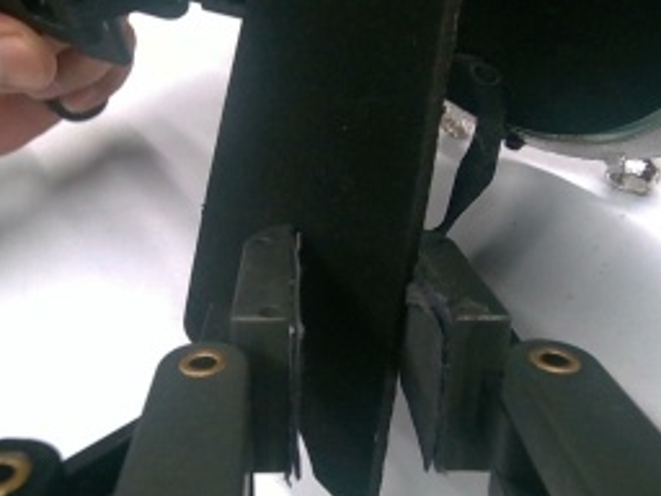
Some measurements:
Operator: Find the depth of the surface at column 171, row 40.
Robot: 11.6 inches
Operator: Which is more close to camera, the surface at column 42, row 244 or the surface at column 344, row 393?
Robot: the surface at column 344, row 393
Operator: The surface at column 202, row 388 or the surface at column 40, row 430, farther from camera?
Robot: the surface at column 40, row 430
